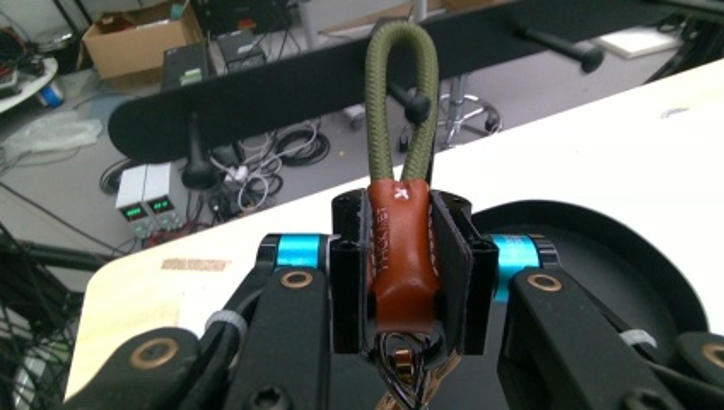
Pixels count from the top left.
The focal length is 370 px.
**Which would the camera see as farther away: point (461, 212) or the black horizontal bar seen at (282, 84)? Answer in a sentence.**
Of the pair point (461, 212) and the black horizontal bar seen at (282, 84), the one farther out is the black horizontal bar seen at (282, 84).

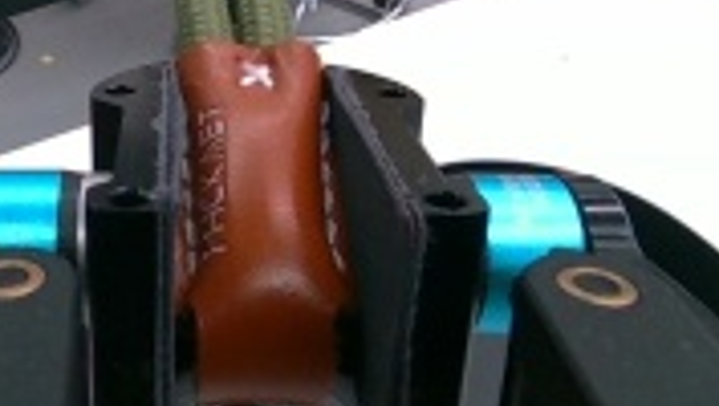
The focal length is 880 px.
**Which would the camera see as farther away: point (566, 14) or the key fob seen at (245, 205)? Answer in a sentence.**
Of the pair point (566, 14) and the key fob seen at (245, 205), the one farther out is point (566, 14).

